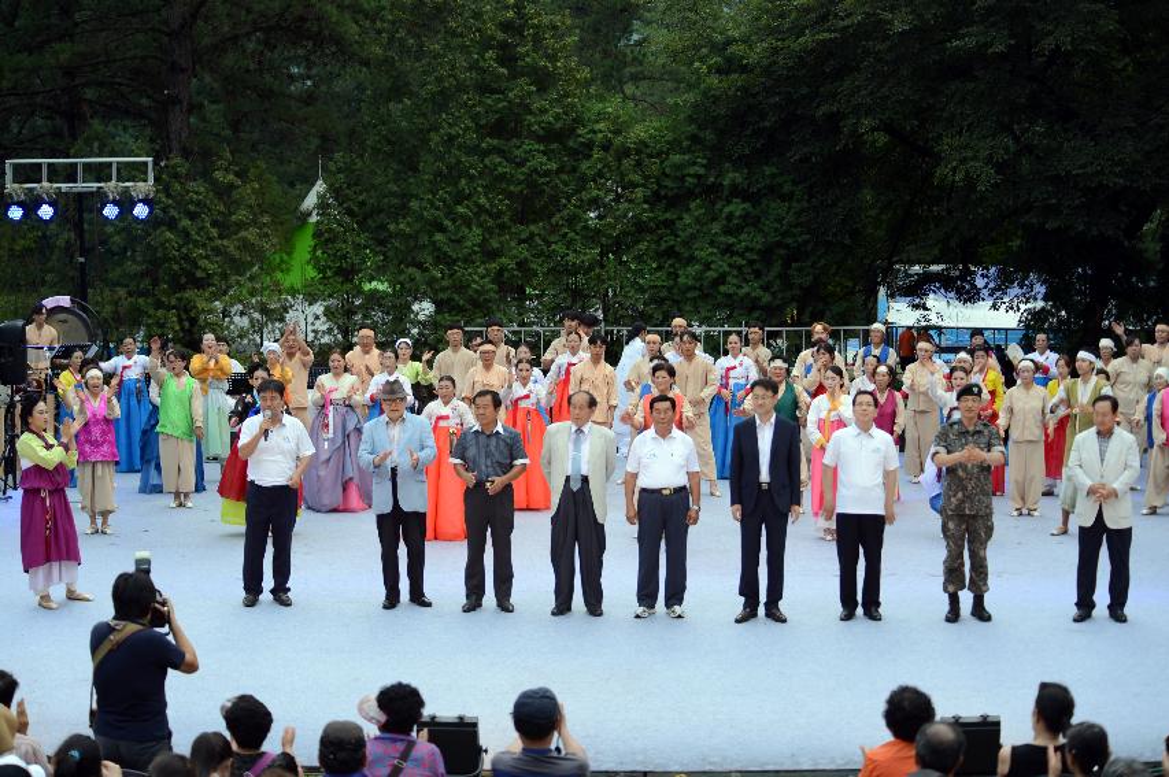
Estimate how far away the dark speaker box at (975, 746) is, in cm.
696.9
